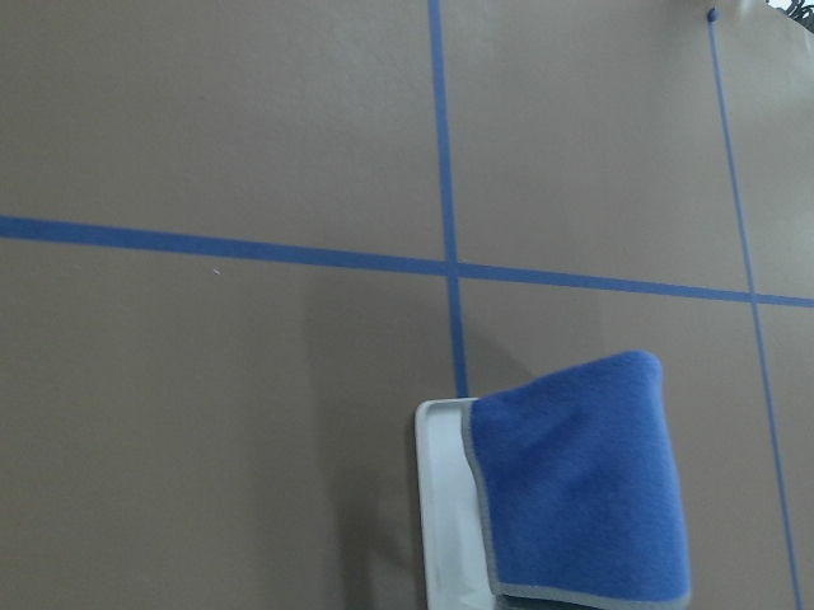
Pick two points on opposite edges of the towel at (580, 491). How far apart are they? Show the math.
Physical size ≈ 9.6 cm
Opposite edges: (480, 507), (676, 477)
Size in pixels = sqrt((676 - 480)^2 + (507 - 477)^2) = 198 px
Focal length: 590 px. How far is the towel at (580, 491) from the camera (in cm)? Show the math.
Depth = focal length * physical size / size in pixels = 590 * 9.6 / 198 = 28.6 cm
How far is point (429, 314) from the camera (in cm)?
38.2
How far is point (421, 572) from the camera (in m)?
0.349
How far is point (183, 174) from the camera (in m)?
0.310
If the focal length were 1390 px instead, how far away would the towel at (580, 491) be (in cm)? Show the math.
Depth = focal length * physical size / size in pixels = 1390 * 9.6 / 198 = 67.4 cm
